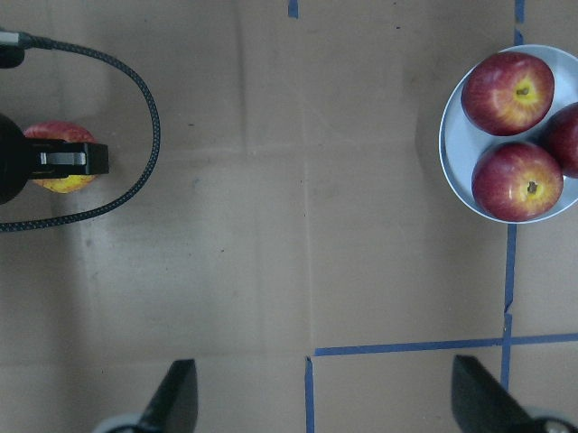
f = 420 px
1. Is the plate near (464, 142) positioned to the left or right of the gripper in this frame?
right
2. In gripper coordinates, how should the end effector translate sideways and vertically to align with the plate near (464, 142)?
17.4 cm right / 11.1 cm up
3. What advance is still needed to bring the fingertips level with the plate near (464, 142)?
30.0 cm
